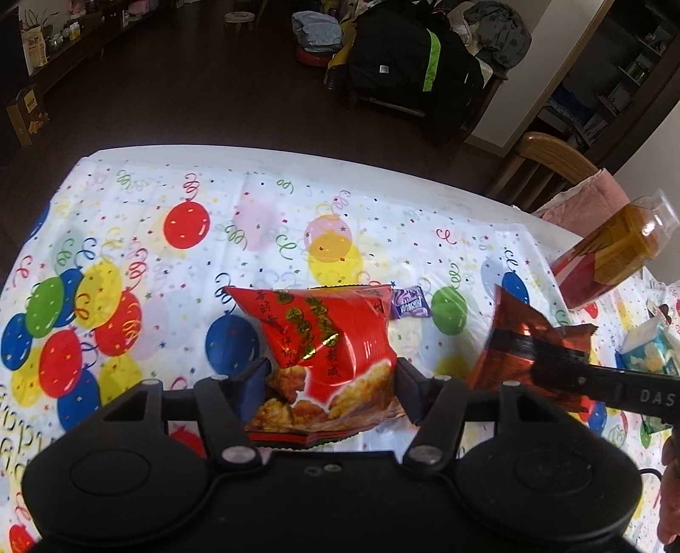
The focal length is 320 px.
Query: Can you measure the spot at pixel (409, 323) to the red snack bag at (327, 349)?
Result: Roughly 14 cm
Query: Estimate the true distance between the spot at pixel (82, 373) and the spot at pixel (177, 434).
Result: Roughly 9 cm
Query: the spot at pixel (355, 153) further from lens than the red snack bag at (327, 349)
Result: Yes
